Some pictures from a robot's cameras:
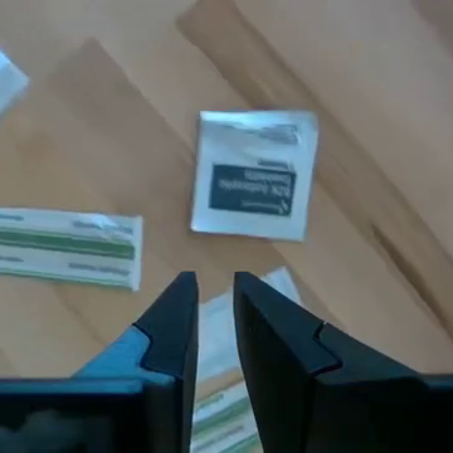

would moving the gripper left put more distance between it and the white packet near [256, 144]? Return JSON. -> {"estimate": true}
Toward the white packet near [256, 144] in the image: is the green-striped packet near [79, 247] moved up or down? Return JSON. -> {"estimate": "up"}
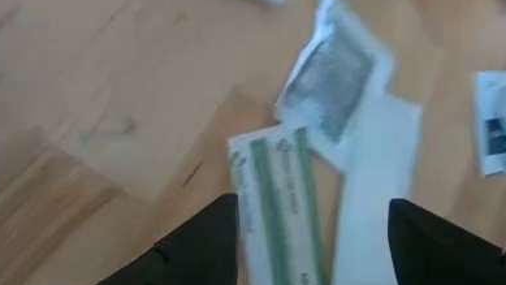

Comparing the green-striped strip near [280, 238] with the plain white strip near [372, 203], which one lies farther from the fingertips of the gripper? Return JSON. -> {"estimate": "plain white strip"}
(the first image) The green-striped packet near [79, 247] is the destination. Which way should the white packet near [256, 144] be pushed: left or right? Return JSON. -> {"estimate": "left"}
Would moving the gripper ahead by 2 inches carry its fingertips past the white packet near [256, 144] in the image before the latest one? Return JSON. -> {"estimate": false}
